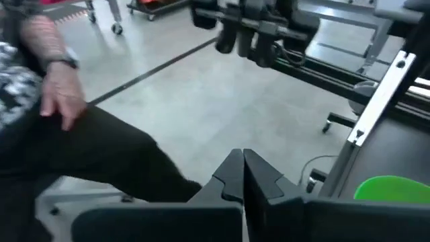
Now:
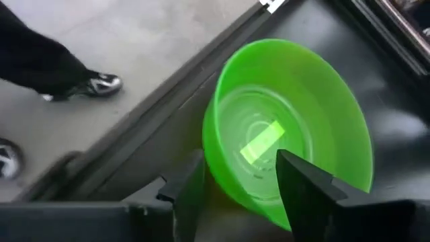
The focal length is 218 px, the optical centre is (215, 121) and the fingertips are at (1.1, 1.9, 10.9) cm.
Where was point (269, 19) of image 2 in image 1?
[359, 150]
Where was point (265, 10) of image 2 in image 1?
[355, 145]
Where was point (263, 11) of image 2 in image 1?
[354, 146]
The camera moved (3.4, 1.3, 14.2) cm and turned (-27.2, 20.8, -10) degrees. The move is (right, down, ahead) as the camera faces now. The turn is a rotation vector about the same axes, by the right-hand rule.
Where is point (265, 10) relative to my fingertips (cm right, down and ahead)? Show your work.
Match in image 1: (355, 145)
Lens distortion: small
Without the rotation = (355, 145) rotated by (27.2, -20.8, 10) degrees = (267, 57)
Disparity in y = 57 - 10 = 47 px
Pixels from centre = 57 - 121 = -64 px
Depth = (focal length * move down - pixels from centre * move ahead) / disparity = (218 * 1.3 - (-64) * 14.2) / 47 = (283.4 - (-908.8)) / 47 = 1192.2 / 47 = 25.4 cm
Right of the camera: about 5.9 cm
Down from the camera: about -13.1 cm
From the fingertips = (right, down, depth) - fingertips = (5.9, -13.1, 25.4) - (1.1, 1.9, 10.9) = (4.8, -15.0, 14.5) cm
Would the fingertips close on that exact spot? no
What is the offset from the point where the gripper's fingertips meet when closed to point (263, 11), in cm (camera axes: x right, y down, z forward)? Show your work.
Match in image 1: (354, 146)
Lens distortion: small
Without the rotation = (354, 146) rotated by (27.2, -20.8, 10) degrees = (266, 58)
Disparity in y = 58 - 11 = 47 px
Pixels from centre = 58 - 121 = -63 px
Depth = (focal length * move down - pixels from centre * move ahead) / disparity = (218 * 1.3 - (-63) * 14.2) / 47 = (283.4 - (-894.6)) / 47 = 1178 / 47 = 25.1 cm
Right of the camera: about 5.6 cm
Down from the camera: about -12.8 cm
From the fingertips = (right, down, depth) - fingertips = (5.6, -12.8, 25.1) - (1.1, 1.9, 10.9) = (4.5, -14.7, 14.2) cm
Would the fingertips close on that exact spot? no
